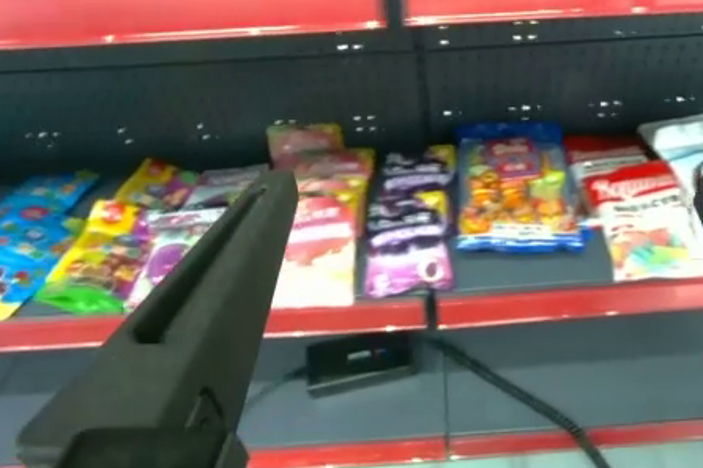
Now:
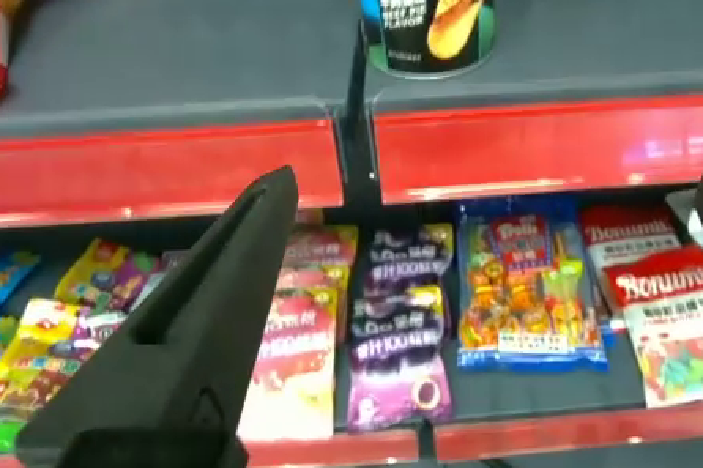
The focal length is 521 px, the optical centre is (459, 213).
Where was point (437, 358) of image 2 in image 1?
[441, 244]
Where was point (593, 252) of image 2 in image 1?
[574, 169]
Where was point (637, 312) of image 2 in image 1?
[608, 209]
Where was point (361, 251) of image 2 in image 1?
[377, 167]
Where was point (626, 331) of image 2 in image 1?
[600, 227]
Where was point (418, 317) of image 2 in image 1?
[424, 216]
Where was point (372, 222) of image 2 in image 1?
[386, 145]
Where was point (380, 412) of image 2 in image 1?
[392, 284]
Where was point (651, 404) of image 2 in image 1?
[618, 279]
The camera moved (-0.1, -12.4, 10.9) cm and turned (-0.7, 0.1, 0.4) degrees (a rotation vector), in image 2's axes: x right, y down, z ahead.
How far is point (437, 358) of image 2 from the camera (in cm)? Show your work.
In image 1: (441, 244)
Lens distortion: small
With the camera's turn undone = (441, 244) rotated by (0.7, -0.1, -0.4) degrees = (440, 238)
Parallax in y = 238 − 358 = -120 px
Pixels from centre = 238 − 213 = 25 px
Depth = (focal length × move down − pixels from centre × move ahead) ÷ parallax = (521 × (-12.4) − 25 × 10.9) ÷ (-120) = (-6460.4 − 272.5) ÷ (-120) = -6732.9 ÷ (-120) = 56.1 cm
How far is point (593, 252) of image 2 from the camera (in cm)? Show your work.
In image 1: (574, 169)
Lens distortion: small
With the camera's turn undone = (574, 169) rotated by (0.7, -0.1, -0.4) degrees = (573, 162)
Parallax in y = 162 − 252 = -90 px
Pixels from centre = 162 − 213 = -51 px
Depth = (focal length × move down − pixels from centre × move ahead) ÷ parallax = (521 × (-12.4) − (-51) × 10.9) ÷ (-90) = (-6460.4 − (-555.9)) ÷ (-90) = -5904.5 ÷ (-90) = 65.6 cm
